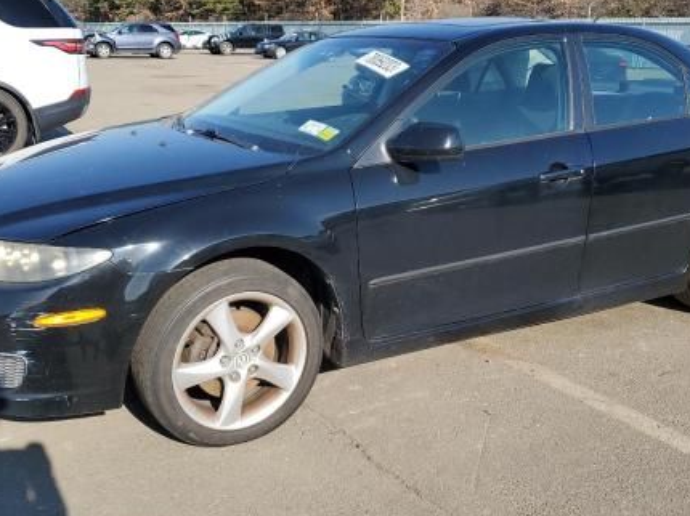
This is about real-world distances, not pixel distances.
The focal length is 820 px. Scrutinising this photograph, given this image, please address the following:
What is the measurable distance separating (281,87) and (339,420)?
1764 mm

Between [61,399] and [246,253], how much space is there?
84 centimetres

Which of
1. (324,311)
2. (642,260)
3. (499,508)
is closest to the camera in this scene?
(499,508)

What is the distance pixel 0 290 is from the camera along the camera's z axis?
9.17ft

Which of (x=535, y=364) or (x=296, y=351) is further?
(x=535, y=364)

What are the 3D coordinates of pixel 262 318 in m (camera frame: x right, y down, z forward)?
(-0.32, 0.23, 3.18)

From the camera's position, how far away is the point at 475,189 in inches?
136

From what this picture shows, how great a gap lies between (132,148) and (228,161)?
0.62 meters

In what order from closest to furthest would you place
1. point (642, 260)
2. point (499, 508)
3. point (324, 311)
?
point (499, 508) < point (324, 311) < point (642, 260)

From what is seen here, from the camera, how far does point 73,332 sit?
2818 mm

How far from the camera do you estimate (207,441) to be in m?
3.11

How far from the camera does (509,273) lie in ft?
11.9

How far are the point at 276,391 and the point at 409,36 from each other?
1845mm

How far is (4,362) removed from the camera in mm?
2821

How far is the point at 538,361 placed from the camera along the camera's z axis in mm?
3969

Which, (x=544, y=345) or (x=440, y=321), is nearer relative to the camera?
(x=440, y=321)

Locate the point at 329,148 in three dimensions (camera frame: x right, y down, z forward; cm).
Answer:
(-6, -45, 331)

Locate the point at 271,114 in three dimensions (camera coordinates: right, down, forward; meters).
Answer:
(-0.35, -0.69, 3.91)

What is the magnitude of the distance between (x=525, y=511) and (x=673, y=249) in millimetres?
2003

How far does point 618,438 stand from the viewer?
3.26 meters

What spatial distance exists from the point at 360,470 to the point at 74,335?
1.13 m

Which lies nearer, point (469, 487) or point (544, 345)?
point (469, 487)

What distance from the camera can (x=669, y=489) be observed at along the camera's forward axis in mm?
2909
